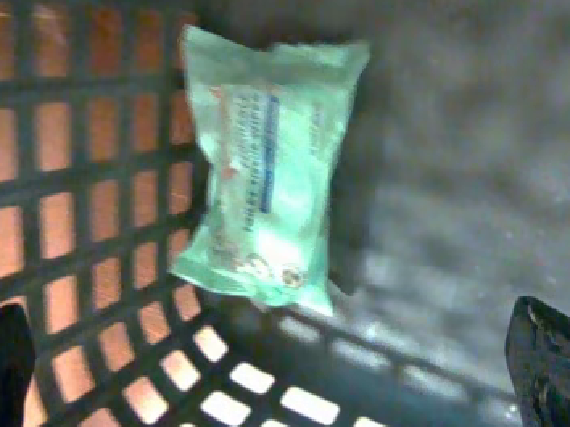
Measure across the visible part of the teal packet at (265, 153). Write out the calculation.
Actual size ≈ 11.6 cm
Endpoints: (253, 298), (275, 45)
Apparent size = √((275 - 253)² + (298 - 45)²) = 254 px
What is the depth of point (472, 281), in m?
0.223
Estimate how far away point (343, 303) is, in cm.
25.5
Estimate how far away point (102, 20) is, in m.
0.204
